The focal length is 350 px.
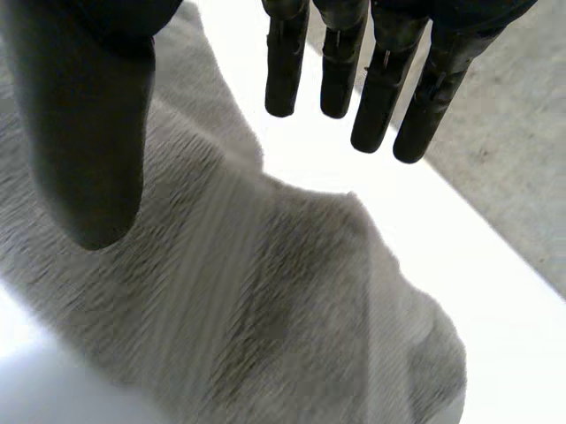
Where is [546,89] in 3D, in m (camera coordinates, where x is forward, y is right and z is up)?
(0.522, 0.404, 0.181)

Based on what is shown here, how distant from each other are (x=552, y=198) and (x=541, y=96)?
0.157 metres

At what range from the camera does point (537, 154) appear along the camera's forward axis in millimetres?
541

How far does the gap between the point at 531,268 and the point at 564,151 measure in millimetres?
188

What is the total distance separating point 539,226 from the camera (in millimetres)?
553

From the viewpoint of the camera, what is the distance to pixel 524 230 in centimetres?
56.6

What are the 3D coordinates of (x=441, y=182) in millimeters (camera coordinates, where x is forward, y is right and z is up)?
(610, 284, 47)

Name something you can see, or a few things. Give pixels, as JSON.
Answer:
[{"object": "towel", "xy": [265, 310]}]

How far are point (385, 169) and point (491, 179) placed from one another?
0.684ft

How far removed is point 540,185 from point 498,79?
7.24 inches

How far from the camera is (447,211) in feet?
1.772

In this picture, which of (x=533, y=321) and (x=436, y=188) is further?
(x=436, y=188)

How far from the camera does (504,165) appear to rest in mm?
571

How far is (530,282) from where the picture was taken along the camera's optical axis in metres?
0.518

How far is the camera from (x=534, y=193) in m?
0.550

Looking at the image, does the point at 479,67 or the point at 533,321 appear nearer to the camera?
the point at 533,321

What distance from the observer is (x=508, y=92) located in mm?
553
